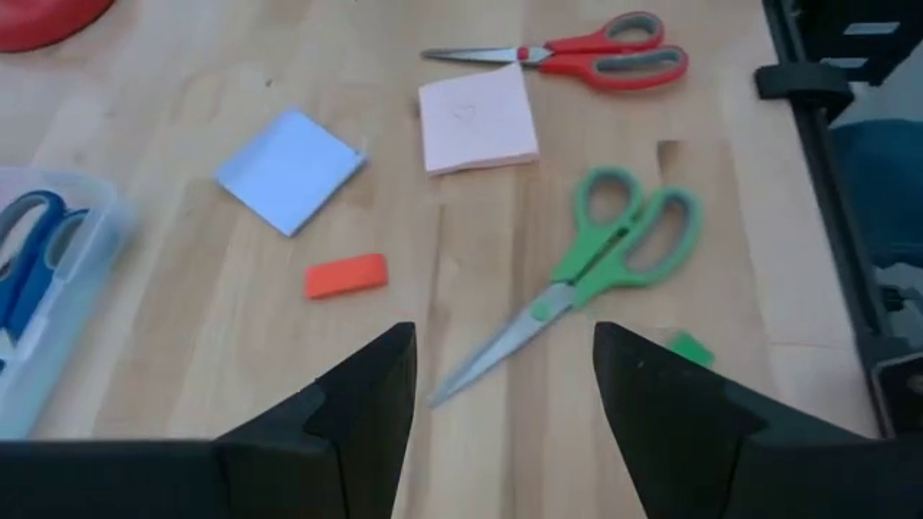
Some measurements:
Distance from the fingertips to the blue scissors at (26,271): 13.1 inches.
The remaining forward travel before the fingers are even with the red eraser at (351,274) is 6.6 inches.
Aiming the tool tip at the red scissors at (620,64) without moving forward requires 4.0 inches right and 3.0 inches up.
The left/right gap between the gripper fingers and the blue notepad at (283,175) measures 5.4 inches left.
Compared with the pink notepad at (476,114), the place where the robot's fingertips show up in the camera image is lower.
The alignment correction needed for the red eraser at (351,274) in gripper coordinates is 3.1 inches left and 1.9 inches down.
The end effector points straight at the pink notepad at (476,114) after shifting 0.1 inches left and 1.7 inches up.
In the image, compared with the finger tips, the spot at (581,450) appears lower.
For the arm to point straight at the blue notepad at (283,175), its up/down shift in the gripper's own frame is 0.1 inches up.
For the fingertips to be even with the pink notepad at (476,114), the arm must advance 9.4 inches.
